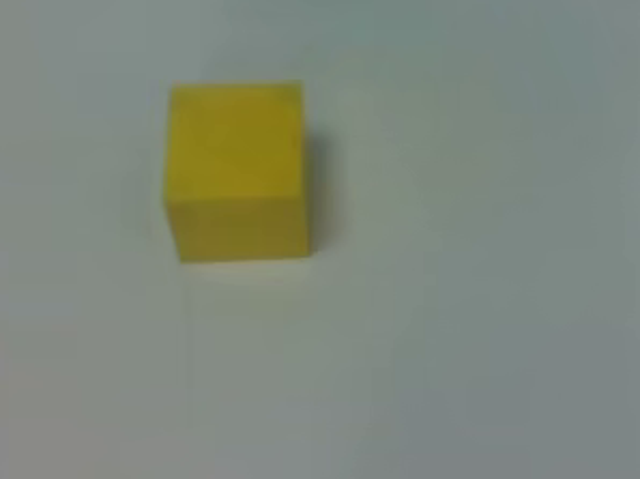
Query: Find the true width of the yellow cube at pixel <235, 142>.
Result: I'd put it at 0.038 m.
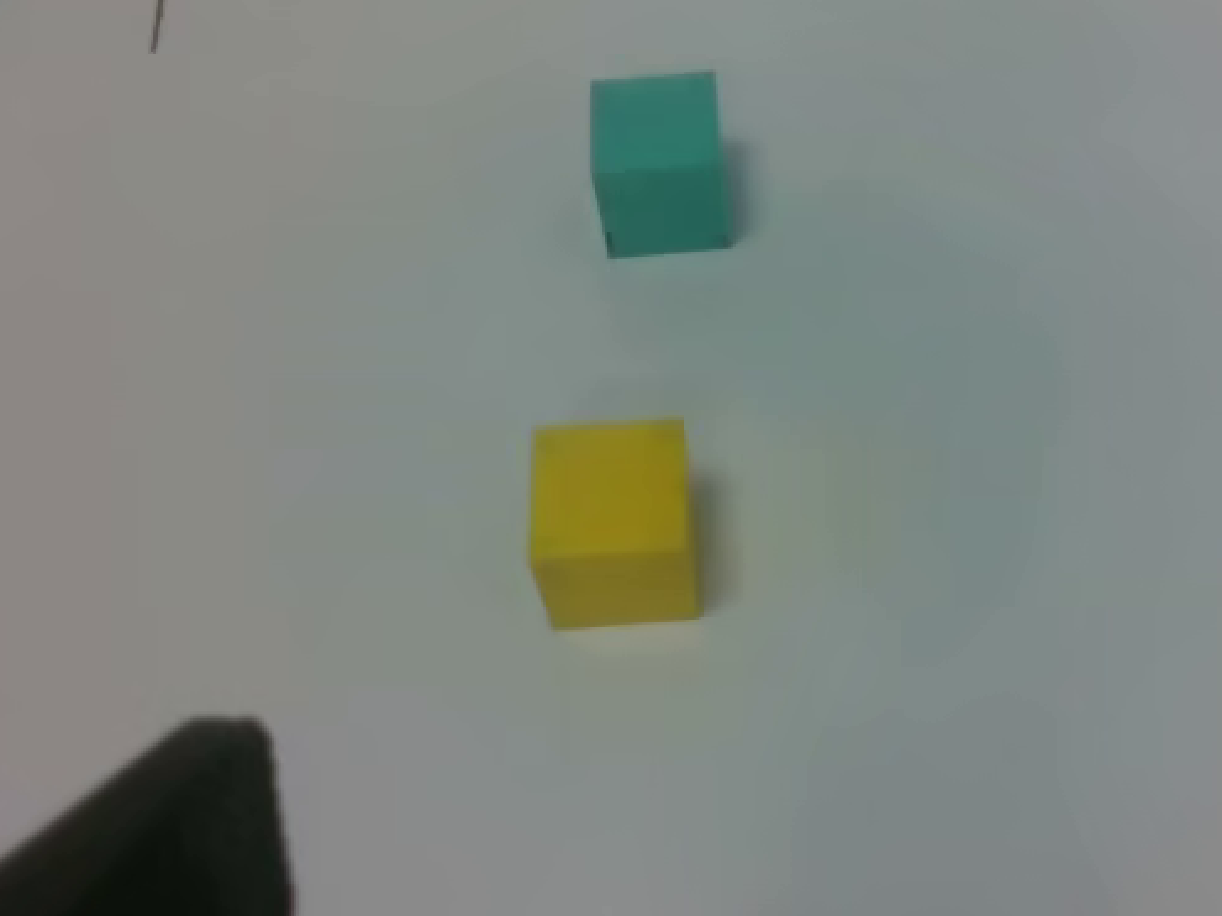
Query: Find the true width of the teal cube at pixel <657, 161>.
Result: I'd put it at 0.038 m.
